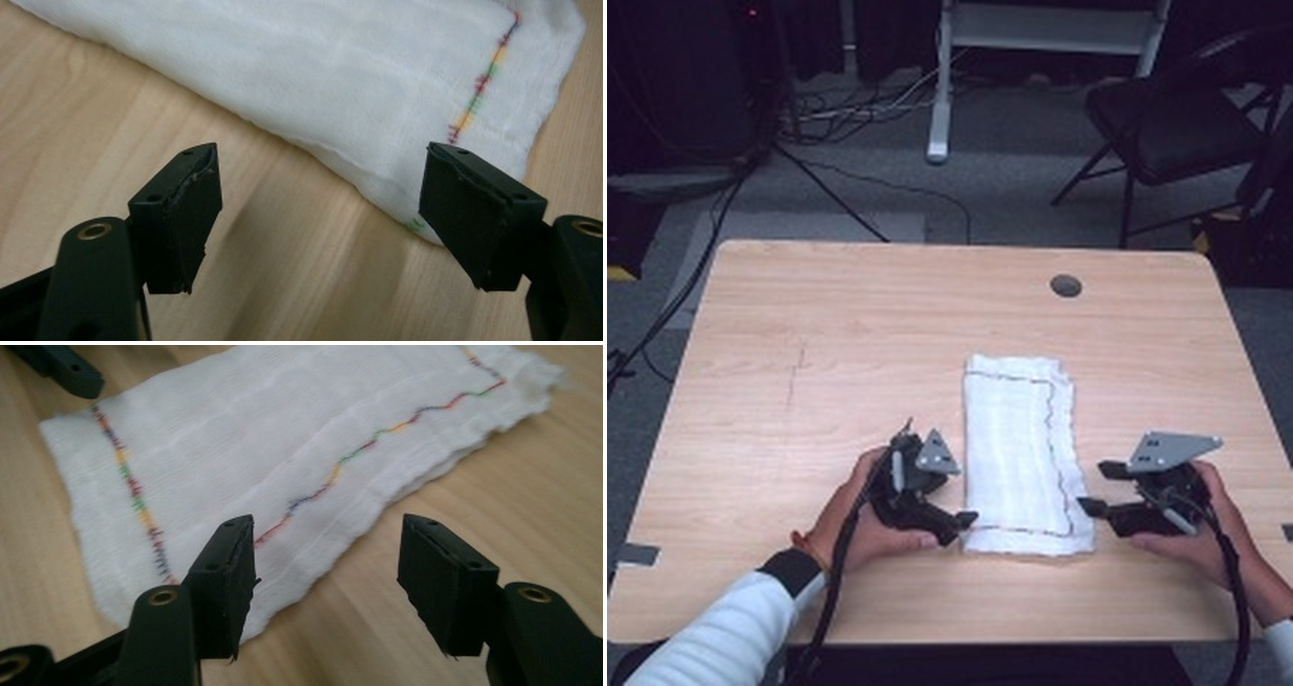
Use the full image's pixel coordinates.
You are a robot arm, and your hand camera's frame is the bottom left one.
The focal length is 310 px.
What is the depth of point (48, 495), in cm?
15.0
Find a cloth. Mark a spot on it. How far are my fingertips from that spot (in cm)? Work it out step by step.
Where the fingertips would meet: pixel (325, 533), depth ~ 11.2 cm
Cloth: pixel (284, 452), depth ~ 16.3 cm
Forward = object depth - fingertip depth = 16.3 - 11.2 = 5.1 cm
Right of the fingertips ~ -1.7 cm
Down from the fingertips ~ -4.0 cm
Straight-line distance = sqrt(forward**2 + right**2 + down**2) = sqrt(5.1**2 + (-1.7)**2 + (-4.0)**2) = 6.7 cm
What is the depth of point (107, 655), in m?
0.061
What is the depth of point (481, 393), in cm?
19.1
